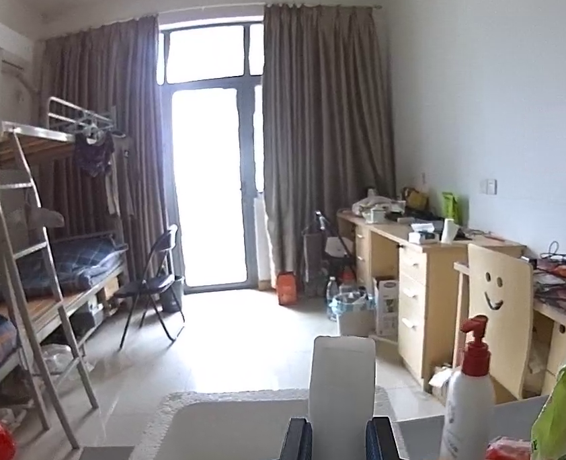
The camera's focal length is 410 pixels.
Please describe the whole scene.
This is a dorm-style room with a metal bunk bed and ladder on the left and cluttered wooden desks along the right wall. Long grey-brown curtains hang on either side of a bright glass door at the back, and a dark folding chair stands on the shiny tiled floor. In the foreground, a gripper holds a white object above a white foam box.
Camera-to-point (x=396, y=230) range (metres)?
2.32 m.
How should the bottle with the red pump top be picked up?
Grip its body, not the pump.
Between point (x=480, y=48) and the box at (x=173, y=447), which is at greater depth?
Point (x=480, y=48).
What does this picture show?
It shows a lived-in shared bedroom with a bunk bed, desks and a bright glass door, seen from behind a gripper holding a white object.
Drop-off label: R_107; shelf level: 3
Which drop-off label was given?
The drop-off label is R_107.
